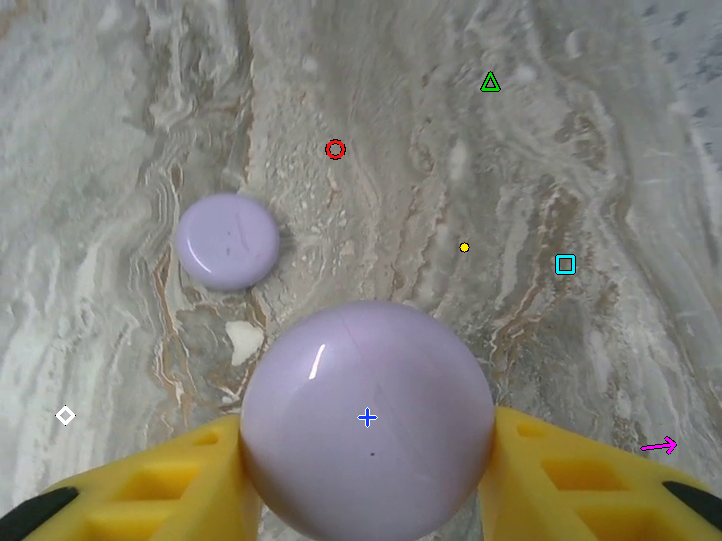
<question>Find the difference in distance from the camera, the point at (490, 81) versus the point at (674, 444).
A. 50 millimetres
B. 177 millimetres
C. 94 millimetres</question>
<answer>A</answer>
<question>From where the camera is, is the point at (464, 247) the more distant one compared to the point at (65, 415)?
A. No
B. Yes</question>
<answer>B</answer>
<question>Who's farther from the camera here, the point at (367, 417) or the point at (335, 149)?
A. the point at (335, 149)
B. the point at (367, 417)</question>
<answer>A</answer>
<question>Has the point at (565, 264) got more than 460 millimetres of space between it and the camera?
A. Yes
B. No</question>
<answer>B</answer>
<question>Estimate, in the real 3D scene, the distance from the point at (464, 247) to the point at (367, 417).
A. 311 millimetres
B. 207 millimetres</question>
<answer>B</answer>
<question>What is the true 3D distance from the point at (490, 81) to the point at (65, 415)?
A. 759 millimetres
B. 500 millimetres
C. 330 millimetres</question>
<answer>C</answer>
